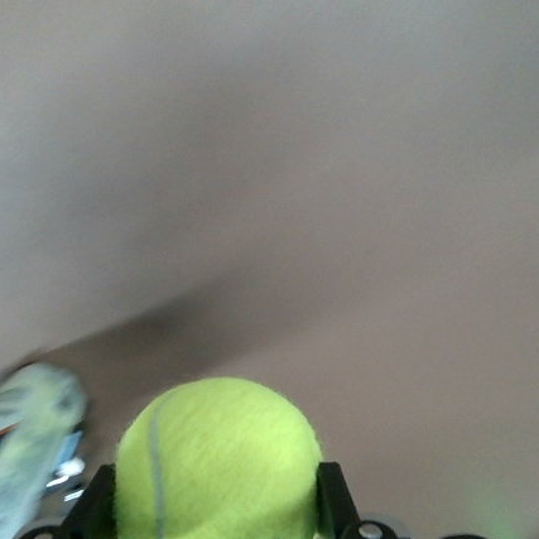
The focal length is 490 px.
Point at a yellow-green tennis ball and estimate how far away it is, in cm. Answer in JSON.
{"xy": [216, 511], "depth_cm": 12.5}
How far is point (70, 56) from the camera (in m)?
0.310
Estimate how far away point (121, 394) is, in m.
0.466
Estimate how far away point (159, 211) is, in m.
0.365
